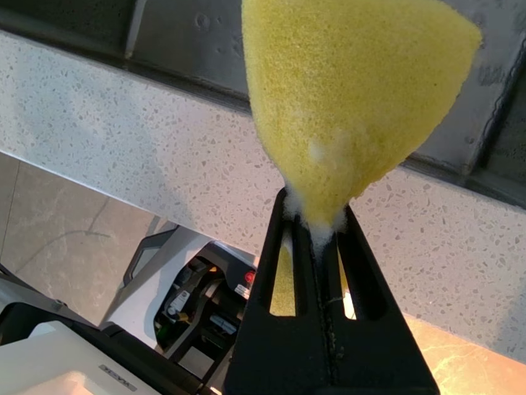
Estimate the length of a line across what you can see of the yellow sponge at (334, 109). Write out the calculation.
Actual span ≈ 5.0 cm
Edges: (252, 109), (448, 109)
Apparent span = 448 − 252 = 196 px
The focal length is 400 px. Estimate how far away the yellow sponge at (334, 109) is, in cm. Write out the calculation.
Distance = focal length × actual span ÷ apparent span = 400 × 5.0 ÷ 196 = 10.2 cm
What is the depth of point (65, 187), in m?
1.443
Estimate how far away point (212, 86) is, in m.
0.535
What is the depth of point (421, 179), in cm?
28.2
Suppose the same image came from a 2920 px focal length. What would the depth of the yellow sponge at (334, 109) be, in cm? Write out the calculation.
Distance = focal length × actual span ÷ apparent span = 2920 × 5.0 ÷ 196 = 74.5 cm
